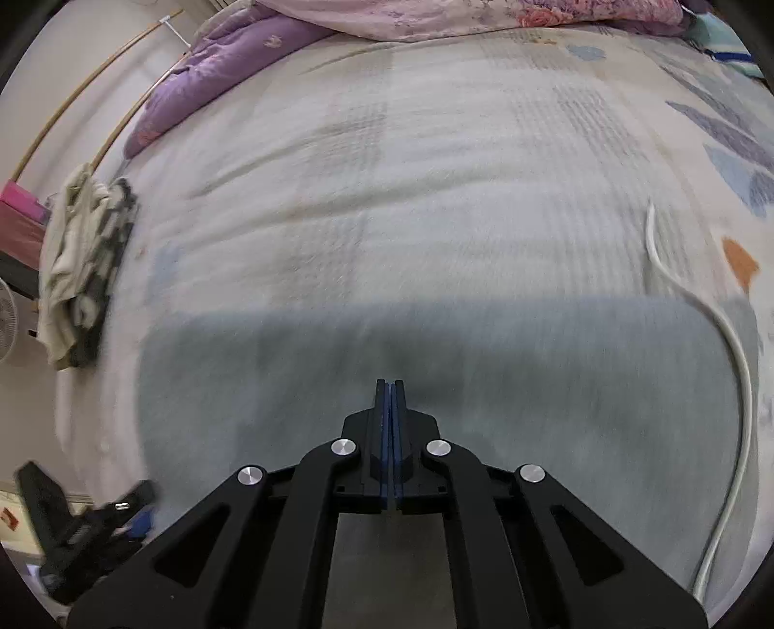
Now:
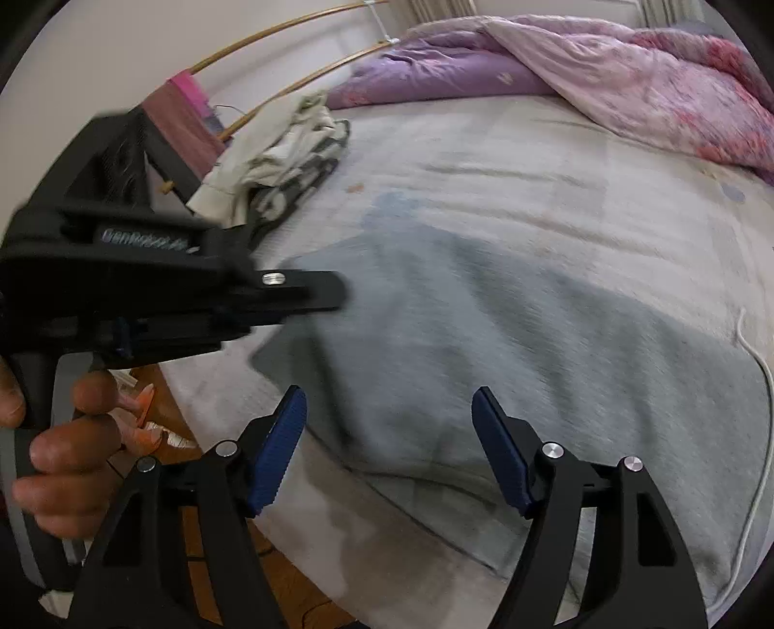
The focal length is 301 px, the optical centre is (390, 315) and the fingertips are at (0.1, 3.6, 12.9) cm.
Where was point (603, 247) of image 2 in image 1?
[379, 209]
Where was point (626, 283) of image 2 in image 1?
[417, 255]
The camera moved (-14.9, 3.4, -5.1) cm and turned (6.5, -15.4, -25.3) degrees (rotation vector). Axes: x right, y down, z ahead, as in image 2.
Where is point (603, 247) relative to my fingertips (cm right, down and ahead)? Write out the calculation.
Same point in image 1: (379, 209)
Lens distortion: too large to triangulate
Depth ≈ 24.2 cm
Right of the camera ≈ 21.6 cm
Down from the camera ≈ -6.8 cm
Offset = (right, down, depth) - fingertips = (21.6, -6.8, 24.2) - (0.1, 3.6, 12.9) = (21.5, -10.4, 11.3) cm
Would closing now pinch that exact spot? no
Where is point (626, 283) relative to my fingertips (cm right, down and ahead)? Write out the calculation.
Same point in image 1: (417, 255)
Lens distortion: too large to triangulate
Depth ≈ 21.2 cm
Right of the camera ≈ 21.7 cm
Down from the camera ≈ -2.9 cm
Offset = (right, down, depth) - fingertips = (21.7, -2.9, 21.2) - (0.1, 3.6, 12.9) = (21.6, -6.5, 8.3) cm
Would closing now pinch that exact spot? no
